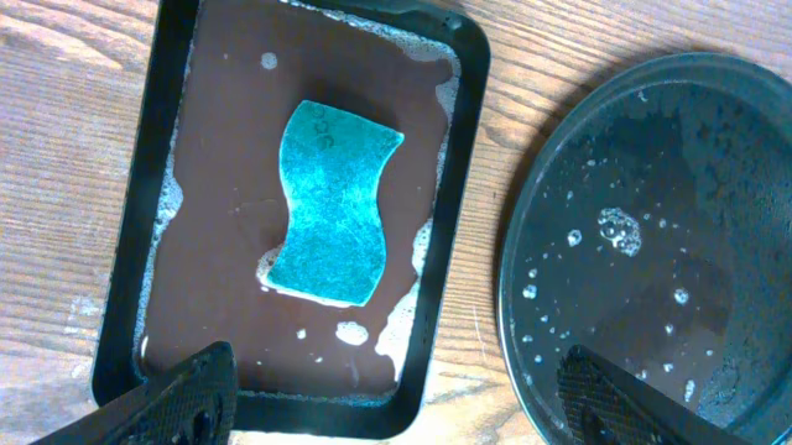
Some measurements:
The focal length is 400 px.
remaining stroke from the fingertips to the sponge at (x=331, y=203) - 6.2 in
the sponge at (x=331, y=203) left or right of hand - left
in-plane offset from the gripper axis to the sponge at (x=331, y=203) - left by 1.6 in, down by 1.0 in
